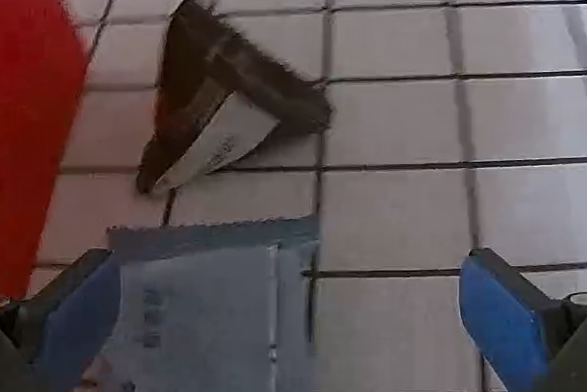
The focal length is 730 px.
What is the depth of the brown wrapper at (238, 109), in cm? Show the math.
Physical size ≈ 5.6 cm
Endpoints: (156, 93), (327, 128)
Size in the image = √((327 - 156)² + (128 - 93)²) = 175 px
Depth = focal length × physical size / size in the image = 730 × 5.6 / 175 = 23.4 cm
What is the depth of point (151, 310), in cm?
18.6
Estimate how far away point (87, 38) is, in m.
0.290
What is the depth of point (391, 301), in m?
0.195
